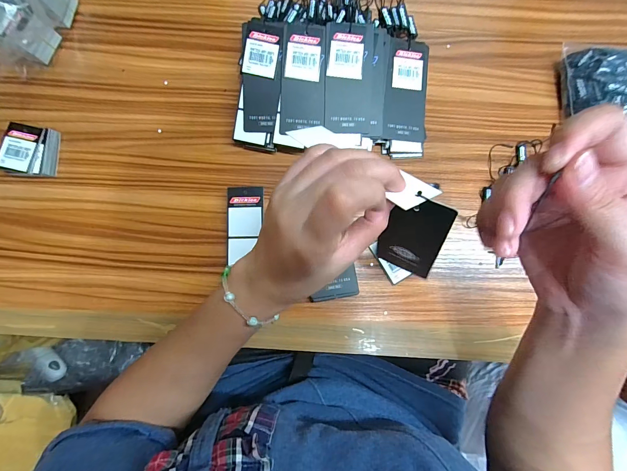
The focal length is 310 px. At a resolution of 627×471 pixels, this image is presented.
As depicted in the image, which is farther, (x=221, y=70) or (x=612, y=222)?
(x=221, y=70)

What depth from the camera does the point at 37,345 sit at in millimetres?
398

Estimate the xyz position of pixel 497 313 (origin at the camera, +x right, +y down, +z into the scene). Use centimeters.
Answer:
(19.9, 8.4, 33.6)

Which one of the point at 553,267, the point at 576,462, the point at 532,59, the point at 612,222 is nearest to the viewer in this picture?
the point at 612,222

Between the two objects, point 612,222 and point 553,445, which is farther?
point 553,445

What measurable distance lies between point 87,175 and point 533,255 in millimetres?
435

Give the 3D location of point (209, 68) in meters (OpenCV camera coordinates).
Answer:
(-0.125, -0.202, 0.374)

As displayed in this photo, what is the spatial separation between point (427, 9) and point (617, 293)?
1.248 feet

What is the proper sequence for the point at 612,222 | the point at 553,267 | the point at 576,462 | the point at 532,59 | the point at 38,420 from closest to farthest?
the point at 612,222 → the point at 553,267 → the point at 576,462 → the point at 38,420 → the point at 532,59

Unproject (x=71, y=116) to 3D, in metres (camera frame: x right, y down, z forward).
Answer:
(-0.285, -0.140, 0.365)

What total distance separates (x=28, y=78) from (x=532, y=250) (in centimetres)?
52.8

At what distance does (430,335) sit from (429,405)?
121 mm

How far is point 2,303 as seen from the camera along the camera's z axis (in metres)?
0.332

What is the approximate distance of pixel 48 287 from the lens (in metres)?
0.334

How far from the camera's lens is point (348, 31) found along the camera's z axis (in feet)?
1.046

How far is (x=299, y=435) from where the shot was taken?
0.237 meters

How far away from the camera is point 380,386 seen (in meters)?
0.395

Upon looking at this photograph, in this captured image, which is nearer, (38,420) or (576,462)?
(576,462)

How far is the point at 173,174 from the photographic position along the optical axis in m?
0.352

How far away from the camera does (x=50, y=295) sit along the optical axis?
334mm

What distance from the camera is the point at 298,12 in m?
0.365

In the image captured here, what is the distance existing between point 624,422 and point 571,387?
2.654 ft

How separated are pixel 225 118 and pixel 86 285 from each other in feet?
0.787
